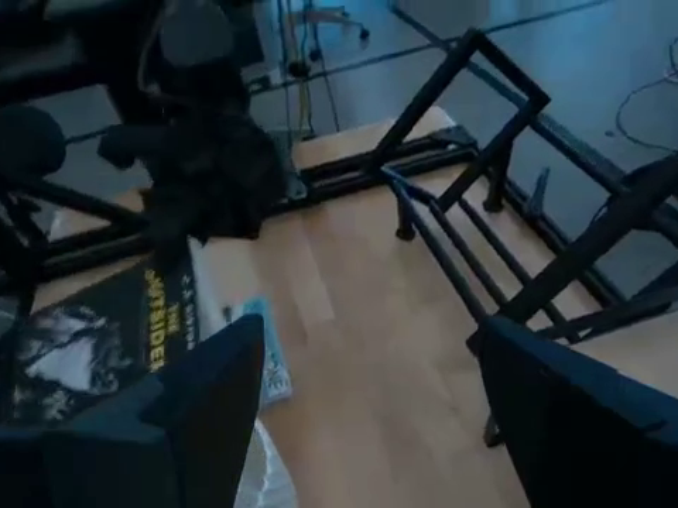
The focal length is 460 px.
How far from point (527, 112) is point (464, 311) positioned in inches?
9.95

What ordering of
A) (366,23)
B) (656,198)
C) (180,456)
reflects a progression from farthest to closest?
(366,23), (656,198), (180,456)

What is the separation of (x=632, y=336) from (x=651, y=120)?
84.84 inches

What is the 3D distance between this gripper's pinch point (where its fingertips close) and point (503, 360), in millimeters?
31

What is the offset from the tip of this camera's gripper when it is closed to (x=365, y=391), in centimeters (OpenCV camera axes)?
(2.2, 13.4, 40.0)

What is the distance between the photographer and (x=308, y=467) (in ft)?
1.494

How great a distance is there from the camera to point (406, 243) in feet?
2.179

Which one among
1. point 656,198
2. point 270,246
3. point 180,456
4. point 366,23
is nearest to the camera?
point 180,456

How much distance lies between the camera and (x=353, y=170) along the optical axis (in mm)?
782

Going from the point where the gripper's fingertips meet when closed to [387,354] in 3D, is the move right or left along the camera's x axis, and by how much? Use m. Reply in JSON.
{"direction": "right", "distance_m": 0.050}

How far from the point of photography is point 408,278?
2.023 ft

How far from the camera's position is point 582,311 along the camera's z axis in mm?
550

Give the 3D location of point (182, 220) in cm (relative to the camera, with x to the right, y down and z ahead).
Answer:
(-13.8, -2.9, 39.8)

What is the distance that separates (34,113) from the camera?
1.344 metres

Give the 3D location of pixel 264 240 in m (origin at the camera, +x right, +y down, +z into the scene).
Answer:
(-0.115, -0.021, 0.699)

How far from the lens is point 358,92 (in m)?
2.571

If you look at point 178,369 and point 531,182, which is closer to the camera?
point 178,369

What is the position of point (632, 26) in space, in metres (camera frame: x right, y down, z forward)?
(1.709, -1.333, 2.711)

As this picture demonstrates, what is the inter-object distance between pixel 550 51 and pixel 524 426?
303.6 centimetres

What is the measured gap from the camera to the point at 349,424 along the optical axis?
0.483 metres

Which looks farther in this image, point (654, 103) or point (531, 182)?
point (654, 103)

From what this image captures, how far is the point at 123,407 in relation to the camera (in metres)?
0.062

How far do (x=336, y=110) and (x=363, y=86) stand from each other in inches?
11.22

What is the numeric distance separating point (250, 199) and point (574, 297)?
40.9cm

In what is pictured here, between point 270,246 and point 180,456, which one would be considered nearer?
point 180,456

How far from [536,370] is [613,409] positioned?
0.059ft

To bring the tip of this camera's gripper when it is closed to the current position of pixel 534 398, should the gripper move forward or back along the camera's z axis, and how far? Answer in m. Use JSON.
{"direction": "back", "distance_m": 0.027}
